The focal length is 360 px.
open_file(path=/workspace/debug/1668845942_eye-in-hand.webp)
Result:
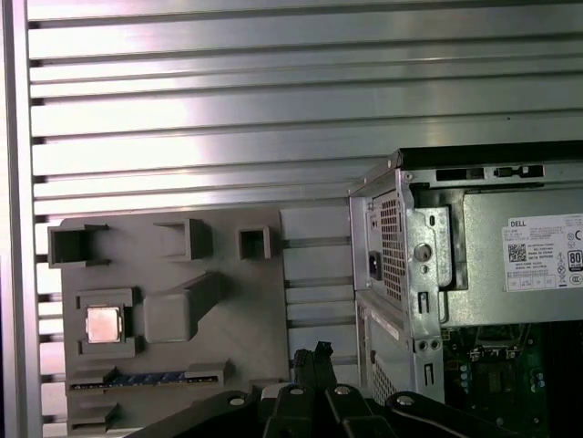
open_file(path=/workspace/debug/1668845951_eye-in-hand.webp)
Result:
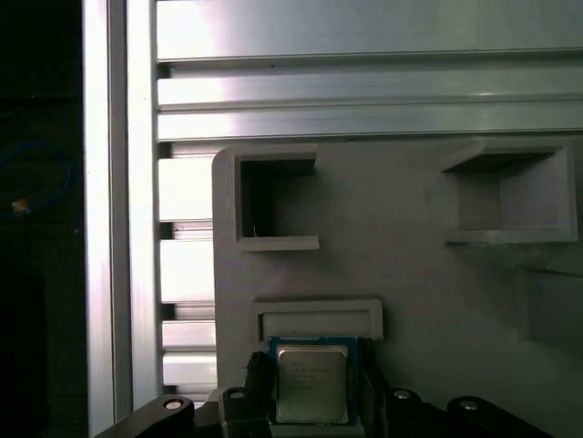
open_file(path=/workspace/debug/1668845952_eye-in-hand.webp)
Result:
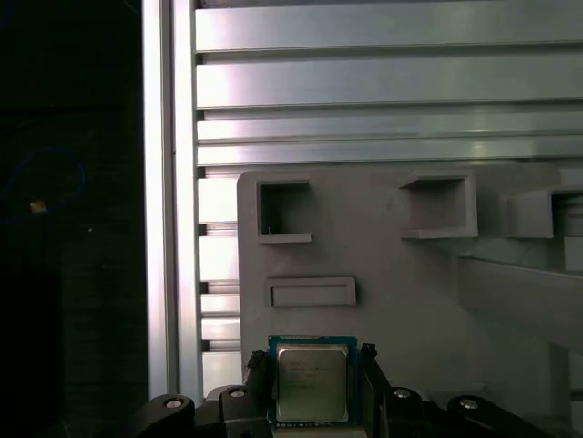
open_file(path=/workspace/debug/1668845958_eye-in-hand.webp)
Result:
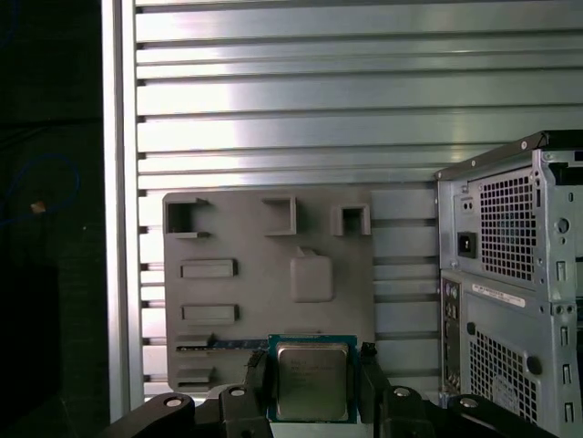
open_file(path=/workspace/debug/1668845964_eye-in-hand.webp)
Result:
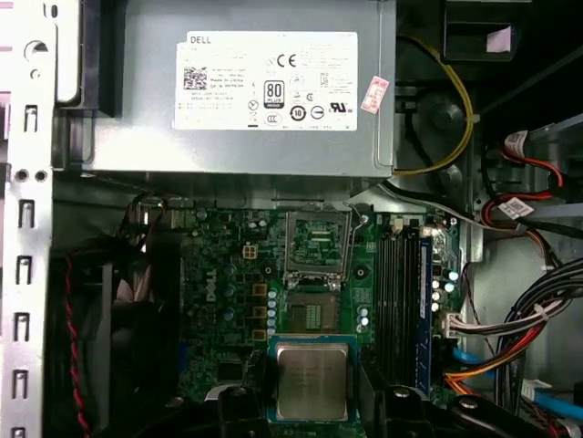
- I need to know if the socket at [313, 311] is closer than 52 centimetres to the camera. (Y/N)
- Y
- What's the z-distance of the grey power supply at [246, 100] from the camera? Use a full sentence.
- The grey power supply at [246, 100] has a depth from the camera of 15.4 centimetres.
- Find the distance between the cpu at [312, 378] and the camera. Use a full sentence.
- In this image, the depth of the cpu at [312, 378] is roughly 14.8 centimetres.
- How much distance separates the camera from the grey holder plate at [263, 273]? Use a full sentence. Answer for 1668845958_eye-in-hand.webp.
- The camera's distance to the grey holder plate at [263, 273] comes out to 37.8 centimetres.
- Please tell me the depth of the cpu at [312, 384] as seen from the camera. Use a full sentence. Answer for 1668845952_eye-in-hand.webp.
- Seen from the camera, the cpu at [312, 384] lies at a depth of 14.0 centimetres.
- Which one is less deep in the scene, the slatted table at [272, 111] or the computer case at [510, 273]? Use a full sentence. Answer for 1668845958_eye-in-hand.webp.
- In the comparison between the slatted table at [272, 111] and the computer case at [510, 273], the closer to the camera is the computer case.
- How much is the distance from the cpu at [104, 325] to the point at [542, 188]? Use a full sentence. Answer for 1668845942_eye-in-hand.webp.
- Taking depth into account, the cpu at [104, 325] and the point at [542, 188] are 36.9 centimetres apart.
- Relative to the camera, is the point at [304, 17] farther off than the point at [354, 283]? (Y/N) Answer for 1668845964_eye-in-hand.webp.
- N
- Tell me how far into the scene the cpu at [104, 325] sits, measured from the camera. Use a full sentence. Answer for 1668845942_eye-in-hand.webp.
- The distance between the lens and the cpu at [104, 325] is 34.1 centimetres.
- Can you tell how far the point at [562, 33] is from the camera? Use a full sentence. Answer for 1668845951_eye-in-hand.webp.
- The distance between the lens and the point at [562, 33] is 17.6 centimetres.
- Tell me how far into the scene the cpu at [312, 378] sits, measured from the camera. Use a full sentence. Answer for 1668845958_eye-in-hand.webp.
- The cpu at [312, 378] has a depth from the camera of 14.8 centimetres.
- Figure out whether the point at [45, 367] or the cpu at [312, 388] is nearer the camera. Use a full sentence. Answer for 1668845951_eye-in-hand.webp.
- Between the cpu at [312, 388] and the point at [45, 367], the one closer to the camera is the cpu at [312, 388].
